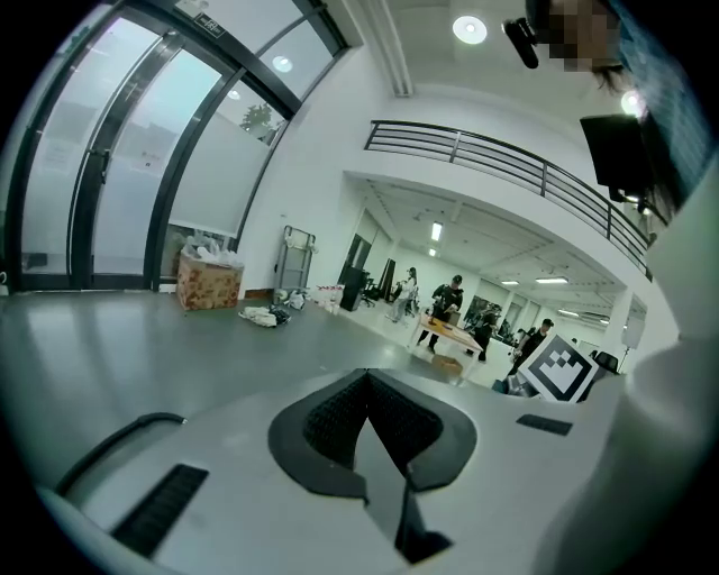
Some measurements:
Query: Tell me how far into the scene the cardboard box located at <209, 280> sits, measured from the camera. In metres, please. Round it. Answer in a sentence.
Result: The depth of the cardboard box located at <209, 280> is 1.3 m.
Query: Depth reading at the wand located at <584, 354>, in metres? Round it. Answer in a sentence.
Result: I can't tell, because I don't see any wand.
